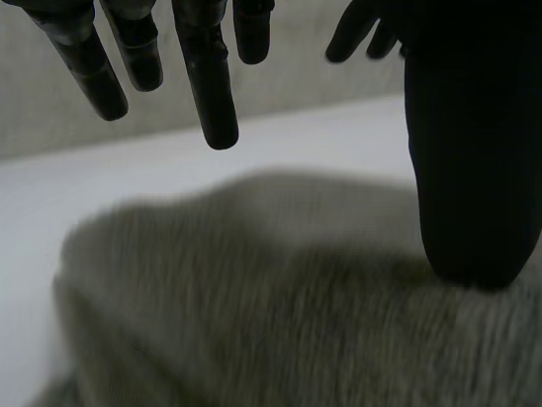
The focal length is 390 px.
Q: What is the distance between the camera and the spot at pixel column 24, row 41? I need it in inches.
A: The spot at pixel column 24, row 41 has a depth from the camera of 20.8 inches.
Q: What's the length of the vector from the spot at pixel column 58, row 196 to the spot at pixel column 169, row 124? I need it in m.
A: From the spot at pixel column 58, row 196 to the spot at pixel column 169, row 124 it is 0.251 meters.
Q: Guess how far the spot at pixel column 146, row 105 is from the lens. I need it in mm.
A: The z-distance from the camera to the spot at pixel column 146, row 105 is 632 millimeters.
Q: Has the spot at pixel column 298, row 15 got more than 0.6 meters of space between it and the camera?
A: yes
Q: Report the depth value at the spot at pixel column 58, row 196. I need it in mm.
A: The spot at pixel column 58, row 196 appears at a camera distance of 457 millimeters.
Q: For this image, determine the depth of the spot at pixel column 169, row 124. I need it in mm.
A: The estimated depth of the spot at pixel column 169, row 124 from the camera is 658 millimeters.
